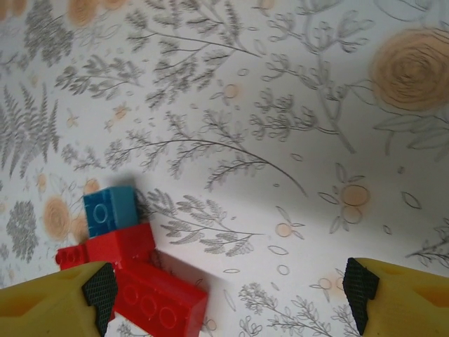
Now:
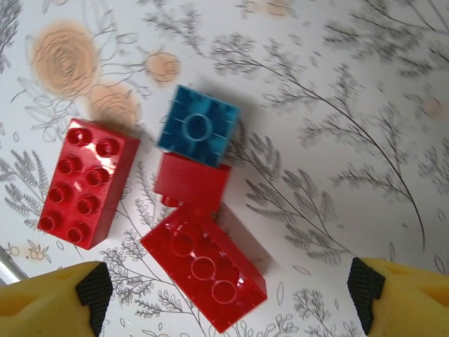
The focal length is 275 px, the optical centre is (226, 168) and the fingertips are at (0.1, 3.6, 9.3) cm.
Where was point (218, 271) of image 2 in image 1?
[158, 304]
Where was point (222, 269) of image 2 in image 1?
[159, 301]
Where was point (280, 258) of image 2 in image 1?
[212, 269]
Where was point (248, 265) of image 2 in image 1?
[182, 288]
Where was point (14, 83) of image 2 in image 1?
[44, 247]
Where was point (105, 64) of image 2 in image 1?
[70, 207]
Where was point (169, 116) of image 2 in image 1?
[87, 216]
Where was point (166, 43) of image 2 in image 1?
[87, 174]
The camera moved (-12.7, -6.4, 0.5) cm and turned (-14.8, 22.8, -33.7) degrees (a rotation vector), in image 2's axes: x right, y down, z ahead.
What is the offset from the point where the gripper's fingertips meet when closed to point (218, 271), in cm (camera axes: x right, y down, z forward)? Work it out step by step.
Match in image 1: (158, 304)
Lens distortion: small
With the camera's turn undone = (158, 304) rotated by (14.8, -22.8, 33.7) degrees = (-23, 146)
Parallax in x = -23 - 218 = -241 px
Pixels from centre = -23 - 226 = -249 px
Depth = (focal length × move right - pixels from centre × move ahead) / parallax = (275 × (-12.7) - (-249) × 0.5) / (-241) = (-3492.5 - (-124.5)) / (-241) = -3368 / (-241) = 14.0 cm
Right of the camera = (x - centre x) × depth / focal length = (218 - 226) × 14.0 / 275 = -0.4 cm
Down from the camera = (y - centre y) × depth / focal length = (271 - 168) × 14.0 / 275 = 5.2 cm
From the fingertips = (right, down, depth) - fingertips = (-0.4, 5.2, 14.0) - (0.1, 3.6, 9.3) = (-0.5, 1.6, 4.7) cm
Between the fingers? no
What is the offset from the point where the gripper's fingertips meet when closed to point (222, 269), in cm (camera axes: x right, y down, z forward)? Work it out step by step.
Match in image 1: (159, 301)
Lens distortion: small
With the camera's turn undone = (159, 301) rotated by (14.8, -22.8, 33.7) degrees = (-19, 143)
Parallax in x = -19 - 222 = -241 px
Pixels from centre = -19 - 226 = -245 px
Depth = (focal length × move right - pixels from centre × move ahead) / parallax = (275 × (-12.7) - (-245) × 0.5) / (-241) = (-3492.5 - (-122.5)) / (-241) = -3370 / (-241) = 14.0 cm
Right of the camera = (x - centre x) × depth / focal length = (222 - 226) × 14.0 / 275 = -0.2 cm
Down from the camera = (y - centre y) × depth / focal length = (269 - 168) × 14.0 / 275 = 5.1 cm
From the fingertips = (right, down, depth) - fingertips = (-0.2, 5.1, 14.0) - (0.1, 3.6, 9.3) = (-0.3, 1.5, 4.7) cm
Between the fingers? no
